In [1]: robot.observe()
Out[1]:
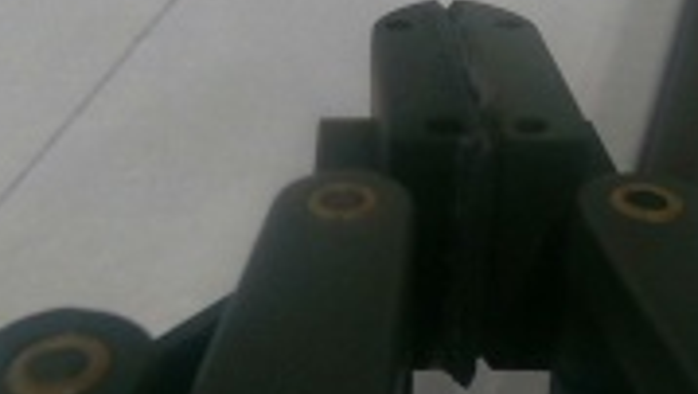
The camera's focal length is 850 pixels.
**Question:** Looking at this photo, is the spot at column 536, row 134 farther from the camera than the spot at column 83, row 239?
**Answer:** nope

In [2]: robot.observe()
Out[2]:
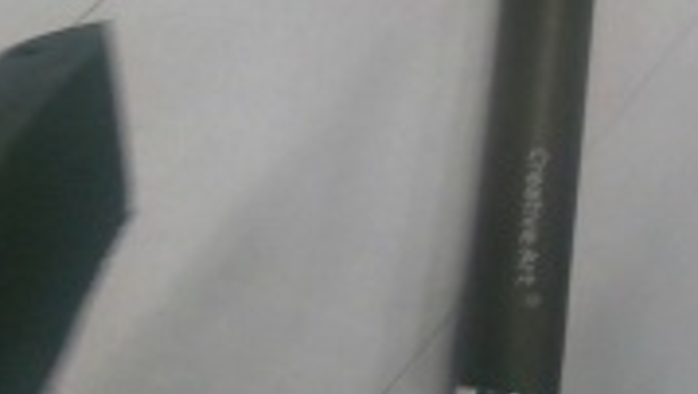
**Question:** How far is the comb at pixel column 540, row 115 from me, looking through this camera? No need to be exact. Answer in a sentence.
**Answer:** Looking through the camera, the comb at pixel column 540, row 115 is about 16 cm away.

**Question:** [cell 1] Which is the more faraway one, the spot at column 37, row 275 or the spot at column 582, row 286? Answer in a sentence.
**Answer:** Between the spot at column 37, row 275 and the spot at column 582, row 286, the object deeper in the scene is the spot at column 37, row 275.

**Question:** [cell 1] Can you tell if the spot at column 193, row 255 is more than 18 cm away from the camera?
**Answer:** nope

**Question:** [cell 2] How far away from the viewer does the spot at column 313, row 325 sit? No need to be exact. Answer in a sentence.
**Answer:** As far as I can tell, the spot at column 313, row 325 is 16 cm from the camera.

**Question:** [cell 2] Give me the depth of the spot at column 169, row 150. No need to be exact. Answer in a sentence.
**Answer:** The spot at column 169, row 150 is at a depth of 17 cm.

